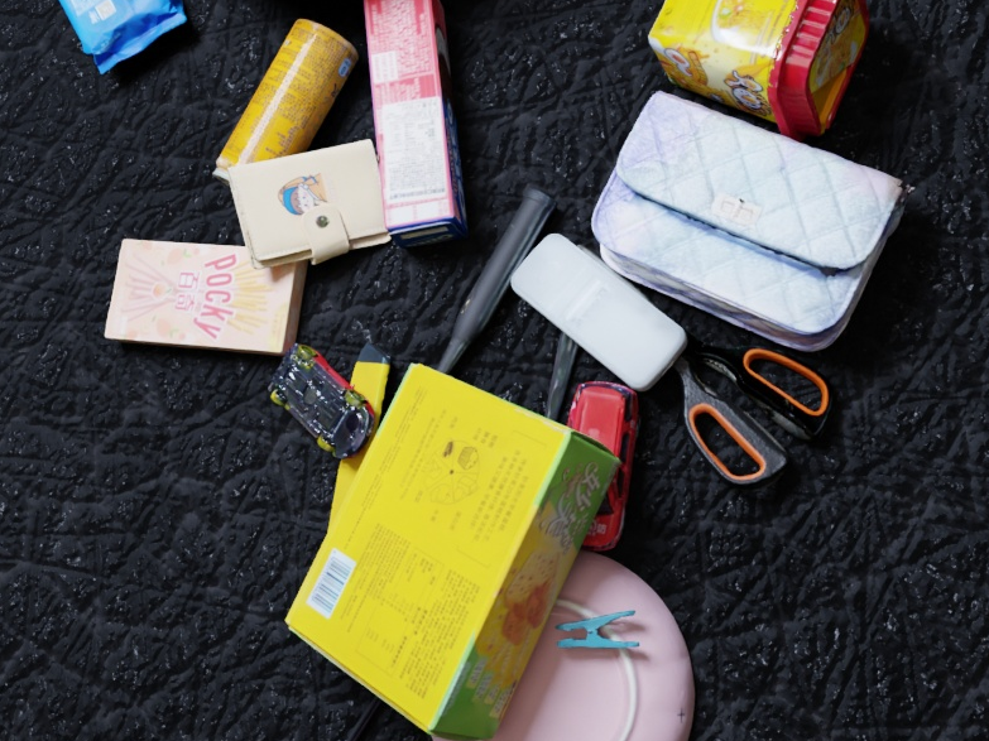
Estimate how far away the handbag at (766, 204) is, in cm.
81.6
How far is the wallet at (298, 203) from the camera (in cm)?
89.9
